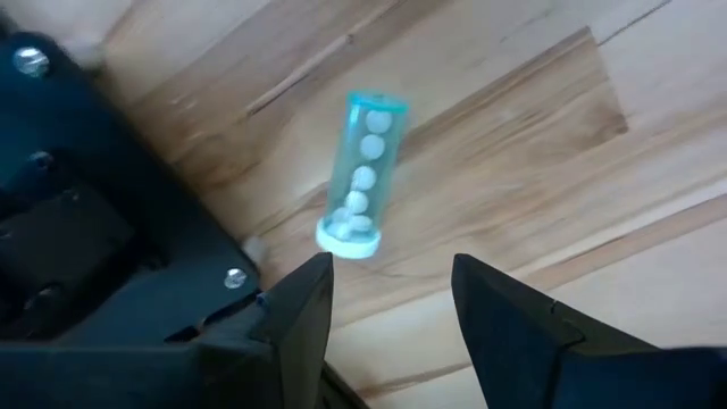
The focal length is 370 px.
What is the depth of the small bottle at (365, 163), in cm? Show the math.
Physical span ≈ 6.8 cm
Opposite edges: (342, 257), (382, 95)
Apparent span = √((382 - 342)² + (257 - 95)²) = 167 px
Distance from the camera = focal length · physical span / apparent span = 370 · 6.8 / 167 = 15.1 cm
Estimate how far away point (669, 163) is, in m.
0.15
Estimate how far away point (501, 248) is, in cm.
17.2
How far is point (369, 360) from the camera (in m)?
0.22
